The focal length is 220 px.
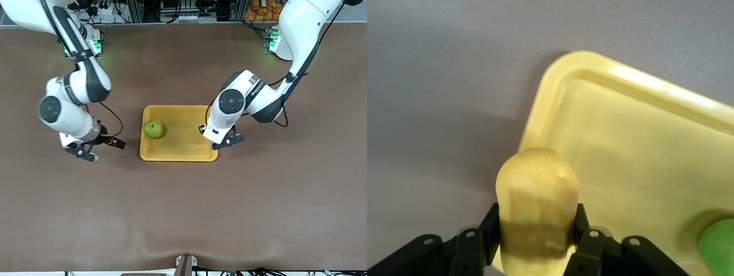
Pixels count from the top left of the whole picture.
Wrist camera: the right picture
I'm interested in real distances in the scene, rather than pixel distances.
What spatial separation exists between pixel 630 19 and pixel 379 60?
230mm

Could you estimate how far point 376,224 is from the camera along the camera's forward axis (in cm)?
27.1

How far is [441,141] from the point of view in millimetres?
231

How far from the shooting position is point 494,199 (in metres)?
0.26

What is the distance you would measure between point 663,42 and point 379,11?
0.25m

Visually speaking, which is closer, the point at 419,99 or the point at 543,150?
the point at 543,150

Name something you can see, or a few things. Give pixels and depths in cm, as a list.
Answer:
- potato [537,210]: 13.0 cm

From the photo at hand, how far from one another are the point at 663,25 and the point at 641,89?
5.6cm

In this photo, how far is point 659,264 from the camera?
9.2 centimetres

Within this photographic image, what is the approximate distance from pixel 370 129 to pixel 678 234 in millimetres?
357

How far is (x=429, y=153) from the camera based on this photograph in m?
0.24

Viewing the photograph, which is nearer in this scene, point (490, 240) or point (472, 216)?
point (490, 240)

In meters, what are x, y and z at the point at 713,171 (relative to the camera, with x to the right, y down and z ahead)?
(0.169, 0.033, 0.231)

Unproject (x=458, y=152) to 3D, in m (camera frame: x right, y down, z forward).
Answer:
(-0.100, 0.012, 0.235)

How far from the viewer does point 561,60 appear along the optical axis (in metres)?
0.19

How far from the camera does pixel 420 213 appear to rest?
0.26 metres

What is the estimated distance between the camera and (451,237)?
10.82 inches

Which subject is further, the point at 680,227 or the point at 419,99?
the point at 680,227
